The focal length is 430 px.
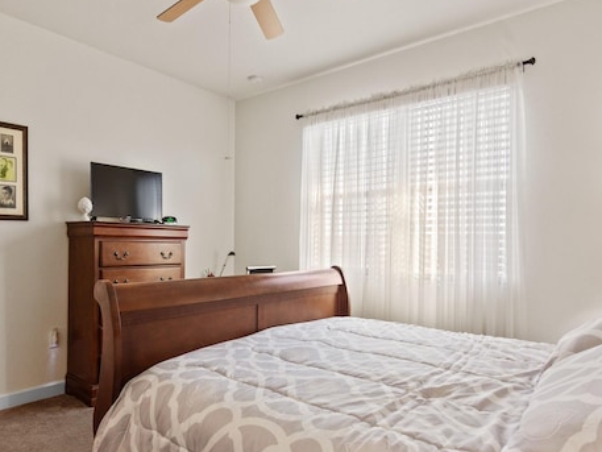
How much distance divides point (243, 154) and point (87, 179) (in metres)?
1.78

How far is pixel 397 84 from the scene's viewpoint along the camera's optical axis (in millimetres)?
3670

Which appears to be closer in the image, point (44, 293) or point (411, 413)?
point (411, 413)

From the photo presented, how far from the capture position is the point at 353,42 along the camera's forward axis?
138 inches

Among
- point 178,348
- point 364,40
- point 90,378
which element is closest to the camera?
point 178,348

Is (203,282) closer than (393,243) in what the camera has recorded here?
Yes

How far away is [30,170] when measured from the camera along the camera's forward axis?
297cm

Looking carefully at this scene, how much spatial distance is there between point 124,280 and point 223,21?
200 cm

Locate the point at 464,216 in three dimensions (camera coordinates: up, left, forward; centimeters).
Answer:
(6, -116, 323)

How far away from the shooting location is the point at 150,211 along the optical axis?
364 centimetres

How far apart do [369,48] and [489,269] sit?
1949 mm

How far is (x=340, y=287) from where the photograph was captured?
308 cm

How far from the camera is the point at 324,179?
13.0 feet

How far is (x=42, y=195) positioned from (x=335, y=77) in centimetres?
268

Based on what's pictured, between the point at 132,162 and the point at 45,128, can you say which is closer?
the point at 45,128

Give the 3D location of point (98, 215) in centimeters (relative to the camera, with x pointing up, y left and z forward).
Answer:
(8, 161, 323)

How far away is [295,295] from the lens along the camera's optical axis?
2537 mm

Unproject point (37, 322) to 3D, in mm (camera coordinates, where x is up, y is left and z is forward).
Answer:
(-714, 1960, 2943)

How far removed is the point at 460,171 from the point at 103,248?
264 centimetres

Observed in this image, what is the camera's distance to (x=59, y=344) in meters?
3.06

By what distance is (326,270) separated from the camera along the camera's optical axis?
2935mm

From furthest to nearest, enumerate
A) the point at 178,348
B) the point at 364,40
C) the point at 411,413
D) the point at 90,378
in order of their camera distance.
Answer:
the point at 364,40
the point at 90,378
the point at 178,348
the point at 411,413

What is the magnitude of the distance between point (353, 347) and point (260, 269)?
75.3 inches
